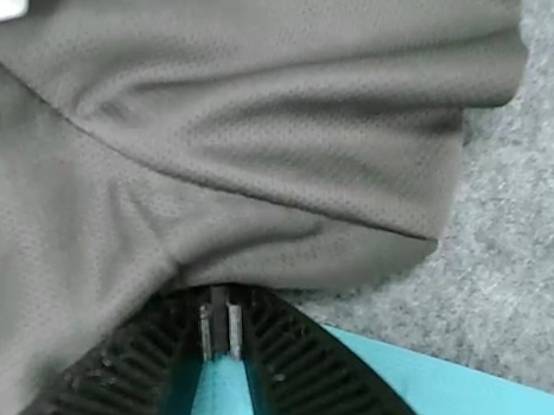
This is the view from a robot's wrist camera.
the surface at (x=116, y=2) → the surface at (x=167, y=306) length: 74 millimetres
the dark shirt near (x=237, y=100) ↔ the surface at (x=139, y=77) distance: 24 millimetres
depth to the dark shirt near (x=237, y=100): 126 millimetres
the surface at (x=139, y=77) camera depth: 127 millimetres
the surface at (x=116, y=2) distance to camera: 124 millimetres
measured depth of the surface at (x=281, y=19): 127 millimetres
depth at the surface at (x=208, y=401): 142 millimetres
